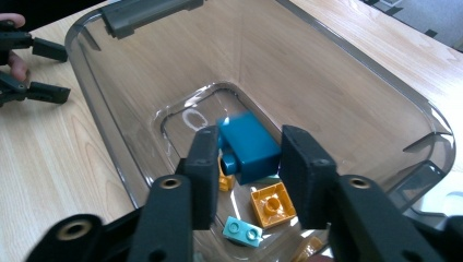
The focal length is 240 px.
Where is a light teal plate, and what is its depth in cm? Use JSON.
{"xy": [244, 230], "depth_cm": 20.4}
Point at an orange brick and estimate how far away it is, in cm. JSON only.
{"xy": [271, 205], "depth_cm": 21.8}
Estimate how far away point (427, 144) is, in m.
0.125
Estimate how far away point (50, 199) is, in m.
0.243
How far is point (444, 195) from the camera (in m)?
0.224
